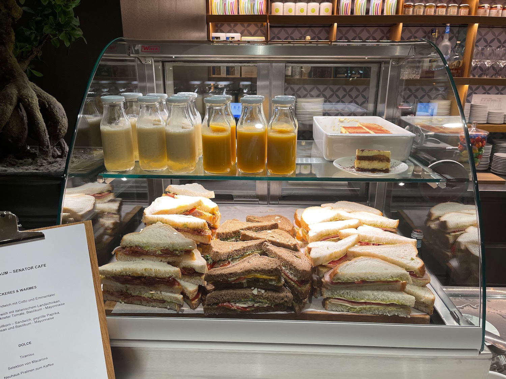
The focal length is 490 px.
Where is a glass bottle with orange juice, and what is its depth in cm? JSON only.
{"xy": [282, 138], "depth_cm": 84.4}
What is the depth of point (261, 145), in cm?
86.0
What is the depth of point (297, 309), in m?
0.893
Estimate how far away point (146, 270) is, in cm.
92.6
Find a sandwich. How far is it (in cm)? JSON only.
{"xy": [247, 301], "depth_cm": 91.3}
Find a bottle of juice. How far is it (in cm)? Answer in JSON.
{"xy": [252, 135], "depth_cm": 85.0}
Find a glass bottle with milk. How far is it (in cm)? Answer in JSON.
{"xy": [116, 136], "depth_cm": 85.5}
